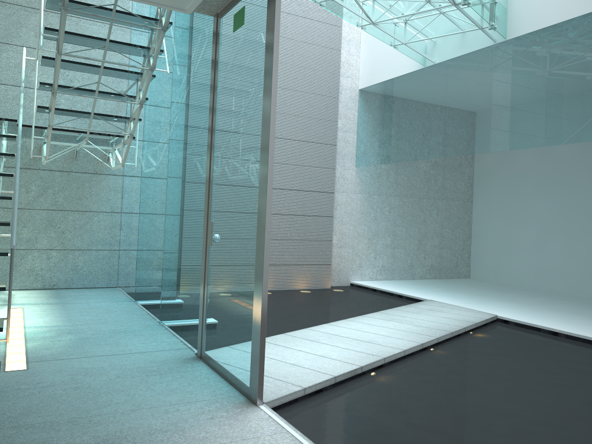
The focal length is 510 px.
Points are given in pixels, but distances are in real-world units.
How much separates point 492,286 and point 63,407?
20.5 ft

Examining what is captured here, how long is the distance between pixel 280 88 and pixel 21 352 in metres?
4.27

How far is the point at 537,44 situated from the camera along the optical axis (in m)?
4.65

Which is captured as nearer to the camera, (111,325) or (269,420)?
(269,420)

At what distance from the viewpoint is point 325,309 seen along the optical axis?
5.11 meters

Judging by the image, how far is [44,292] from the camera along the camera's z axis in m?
5.04

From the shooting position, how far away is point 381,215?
23.9ft

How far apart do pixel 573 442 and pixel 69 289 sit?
4.65 metres

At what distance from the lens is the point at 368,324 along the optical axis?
4.18 meters

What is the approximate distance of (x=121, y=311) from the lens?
4275 mm

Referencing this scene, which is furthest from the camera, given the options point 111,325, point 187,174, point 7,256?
point 7,256

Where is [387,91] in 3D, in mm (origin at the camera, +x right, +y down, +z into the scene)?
(1162, -1445, 6539)

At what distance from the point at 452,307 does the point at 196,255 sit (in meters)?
3.11

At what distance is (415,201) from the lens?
7578 mm

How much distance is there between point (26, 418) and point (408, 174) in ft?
20.5

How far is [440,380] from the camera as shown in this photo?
2.98 meters

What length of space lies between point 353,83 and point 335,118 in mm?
717

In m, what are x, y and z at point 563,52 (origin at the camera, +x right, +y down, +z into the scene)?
(2.31, -1.31, 4.43)

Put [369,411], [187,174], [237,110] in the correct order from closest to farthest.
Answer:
[369,411] < [237,110] < [187,174]

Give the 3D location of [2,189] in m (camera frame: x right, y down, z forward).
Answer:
(-2.87, -0.14, 5.02)

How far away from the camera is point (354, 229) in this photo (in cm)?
705

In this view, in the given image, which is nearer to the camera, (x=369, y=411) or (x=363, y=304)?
(x=369, y=411)

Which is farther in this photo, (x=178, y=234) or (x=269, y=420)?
(x=178, y=234)
